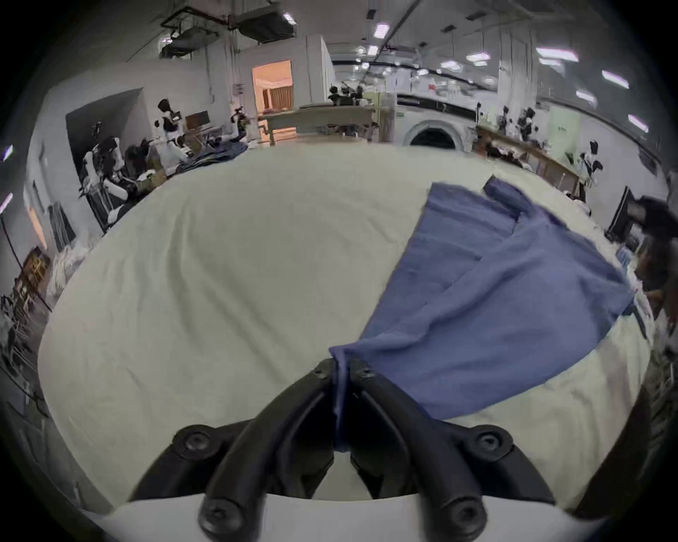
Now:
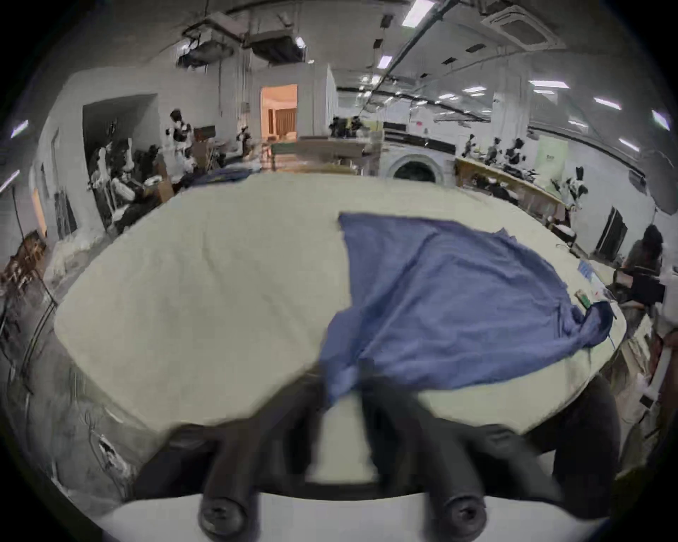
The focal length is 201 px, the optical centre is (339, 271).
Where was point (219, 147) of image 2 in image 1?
[214, 132]
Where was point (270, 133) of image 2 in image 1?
[266, 109]
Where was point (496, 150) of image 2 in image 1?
[505, 119]
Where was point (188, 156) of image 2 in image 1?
[181, 145]
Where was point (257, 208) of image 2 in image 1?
[250, 188]
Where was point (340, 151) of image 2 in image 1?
[345, 120]
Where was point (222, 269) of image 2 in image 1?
[191, 300]
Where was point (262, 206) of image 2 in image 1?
[255, 186]
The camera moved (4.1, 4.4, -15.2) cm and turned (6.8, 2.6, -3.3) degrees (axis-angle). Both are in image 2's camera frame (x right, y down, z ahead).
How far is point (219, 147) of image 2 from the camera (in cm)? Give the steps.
In image 1: (214, 132)
Lens distortion: too large to triangulate
Depth by eye: about 329.5 cm
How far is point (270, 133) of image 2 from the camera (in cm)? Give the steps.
In image 1: (266, 109)
Lens distortion: too large to triangulate
Depth by eye: about 503.4 cm
